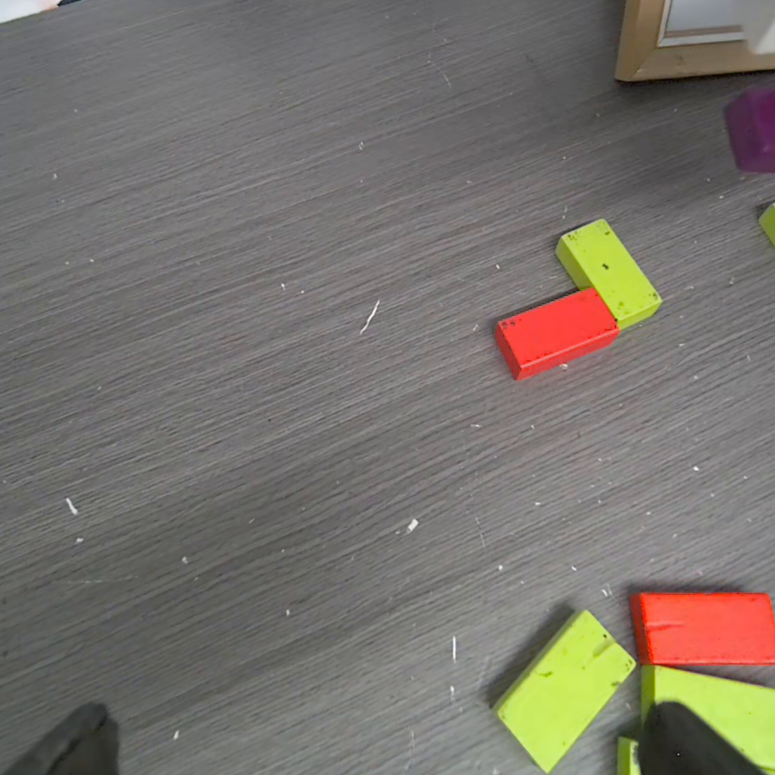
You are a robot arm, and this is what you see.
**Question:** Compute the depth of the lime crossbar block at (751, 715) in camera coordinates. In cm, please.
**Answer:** About 23.4 cm from the camera.

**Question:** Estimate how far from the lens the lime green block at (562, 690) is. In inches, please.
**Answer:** About 9.4 in.

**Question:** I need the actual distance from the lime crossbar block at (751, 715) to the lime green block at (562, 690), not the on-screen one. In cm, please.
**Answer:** That's roughly 7.8 cm.

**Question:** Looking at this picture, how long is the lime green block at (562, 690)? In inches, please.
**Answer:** It measures roughly 2.3 in.

